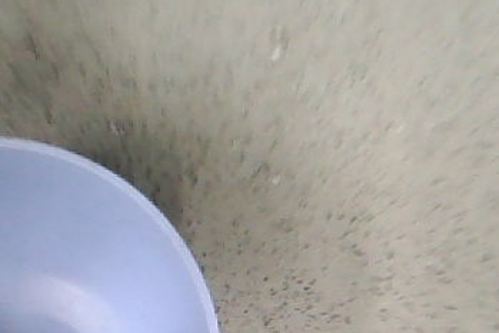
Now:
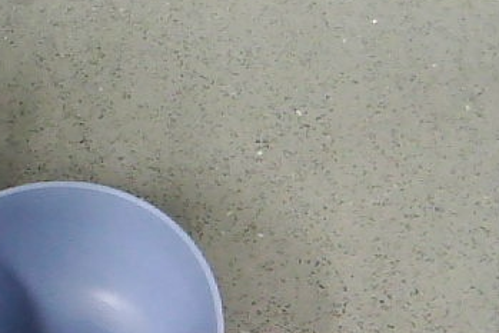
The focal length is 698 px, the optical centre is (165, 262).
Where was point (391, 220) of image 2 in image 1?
[456, 152]
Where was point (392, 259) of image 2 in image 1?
[456, 210]
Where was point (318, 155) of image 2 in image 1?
[357, 54]
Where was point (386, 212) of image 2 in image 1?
[450, 139]
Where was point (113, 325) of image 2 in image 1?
[78, 319]
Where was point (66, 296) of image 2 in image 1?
[13, 282]
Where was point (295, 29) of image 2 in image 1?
out of view
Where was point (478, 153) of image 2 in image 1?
out of view
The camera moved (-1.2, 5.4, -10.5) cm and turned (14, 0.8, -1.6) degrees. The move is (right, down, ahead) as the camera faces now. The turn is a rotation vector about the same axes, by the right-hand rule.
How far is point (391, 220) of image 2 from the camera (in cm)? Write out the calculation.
In image 1: (456, 152)
Lens distortion: small
With the camera's turn undone = (456, 152) rotated by (-14, -0.8, 1.6) degrees = (443, 332)
Shift in y = 332 - 220 = 112 px
Pixels from centre = 332 - 262 = 70 px
Depth = (focal length * move down - pixels from centre * move ahead) / shift = (698 * 5.4 - 70 * (-10.5)) / 112 = (3769.2 - (-735)) / 112 = 4504.2 / 112 = 40.2 cm
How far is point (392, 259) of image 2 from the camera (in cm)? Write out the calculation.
In image 1: (456, 210)
Lens distortion: small
With the camera's turn undone = (456, 210) rotated by (-14, -0.8, 1.6) degrees = (447, 390)
Shift in y = 390 - 259 = 131 px
Pixels from centre = 390 - 262 = 128 px
Depth = (focal length * move down - pixels from centre * move ahead) / shift = (698 * 5.4 - 128 * (-10.5)) / 131 = (3769.2 - (-1344)) / 131 = 5113.2 / 131 = 39.0 cm
